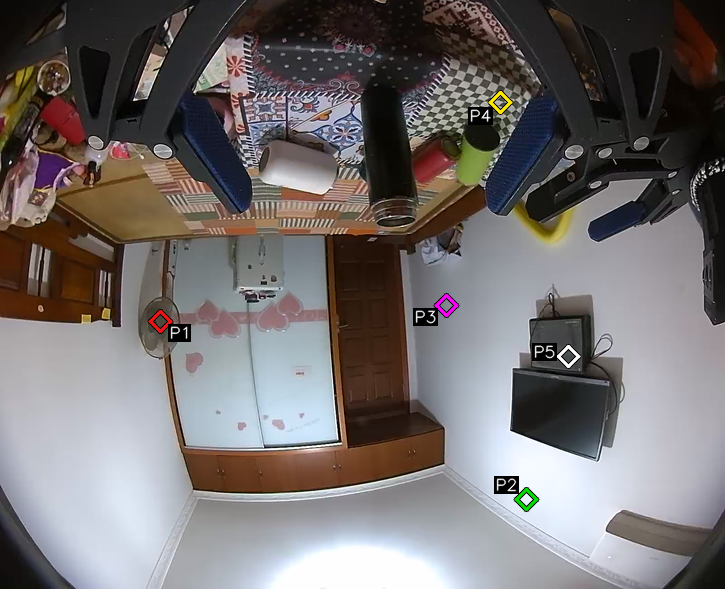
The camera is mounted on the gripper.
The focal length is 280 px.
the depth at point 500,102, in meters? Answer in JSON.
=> {"value_m": 0.35}
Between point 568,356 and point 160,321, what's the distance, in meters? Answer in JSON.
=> {"value_m": 2.51}
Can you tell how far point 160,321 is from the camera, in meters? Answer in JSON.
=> {"value_m": 1.52}
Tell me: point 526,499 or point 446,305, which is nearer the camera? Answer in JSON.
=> {"value": "point 526,499"}
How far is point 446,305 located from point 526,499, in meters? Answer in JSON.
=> {"value_m": 1.87}
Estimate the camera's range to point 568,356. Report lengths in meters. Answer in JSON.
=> {"value_m": 1.16}
